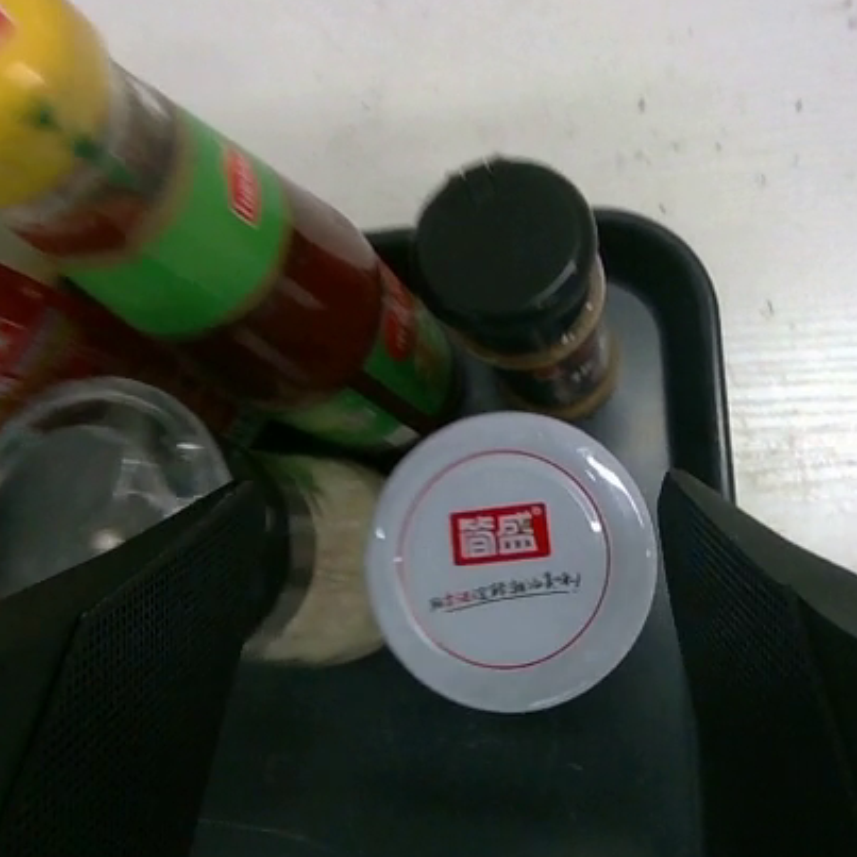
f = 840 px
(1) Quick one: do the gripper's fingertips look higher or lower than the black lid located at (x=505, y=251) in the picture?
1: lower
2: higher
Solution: 1
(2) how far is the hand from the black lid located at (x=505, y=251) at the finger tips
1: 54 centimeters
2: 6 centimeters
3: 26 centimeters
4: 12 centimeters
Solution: 2
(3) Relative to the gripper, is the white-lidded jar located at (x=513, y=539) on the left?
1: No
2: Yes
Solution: 1
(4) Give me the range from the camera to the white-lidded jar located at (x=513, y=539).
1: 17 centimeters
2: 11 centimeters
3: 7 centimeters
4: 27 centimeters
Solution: 1
